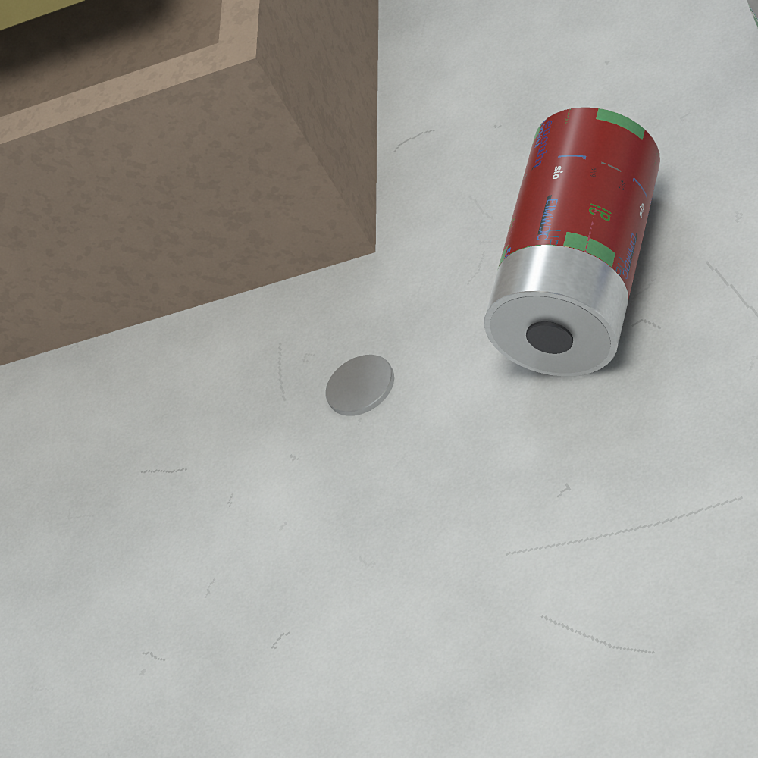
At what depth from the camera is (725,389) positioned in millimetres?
539

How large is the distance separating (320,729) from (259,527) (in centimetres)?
6.7

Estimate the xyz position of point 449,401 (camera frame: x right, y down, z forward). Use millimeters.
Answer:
(18, 6, 574)

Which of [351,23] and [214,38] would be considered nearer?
[351,23]

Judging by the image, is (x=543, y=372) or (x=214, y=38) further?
(x=214, y=38)

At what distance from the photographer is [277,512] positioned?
574mm

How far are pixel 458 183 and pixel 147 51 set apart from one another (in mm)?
144

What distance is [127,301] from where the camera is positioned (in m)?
0.636

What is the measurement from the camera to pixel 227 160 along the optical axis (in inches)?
23.44

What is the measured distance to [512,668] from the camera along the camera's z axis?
1.683 ft

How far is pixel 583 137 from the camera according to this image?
1.856 feet

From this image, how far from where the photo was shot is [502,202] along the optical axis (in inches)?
24.10

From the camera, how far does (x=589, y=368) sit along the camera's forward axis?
55.7cm

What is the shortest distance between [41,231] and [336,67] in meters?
0.094

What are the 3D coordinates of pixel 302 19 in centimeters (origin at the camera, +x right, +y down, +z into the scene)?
(-2.1, -9.7, 61.4)

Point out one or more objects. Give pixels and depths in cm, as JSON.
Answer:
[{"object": "battery", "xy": [573, 242], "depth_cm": 54.6}]

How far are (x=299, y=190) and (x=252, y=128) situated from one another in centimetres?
2.5

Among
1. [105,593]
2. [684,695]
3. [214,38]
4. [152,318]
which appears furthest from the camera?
[214,38]
